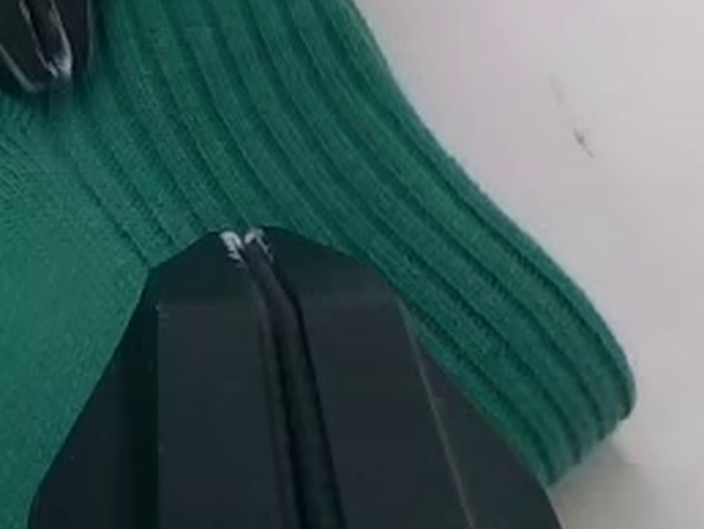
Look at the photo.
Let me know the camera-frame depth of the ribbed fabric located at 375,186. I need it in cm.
10.9
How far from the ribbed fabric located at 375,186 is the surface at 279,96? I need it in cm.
1.4
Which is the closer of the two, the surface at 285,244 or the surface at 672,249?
surface at 285,244
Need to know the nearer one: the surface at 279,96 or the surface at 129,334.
surface at 129,334
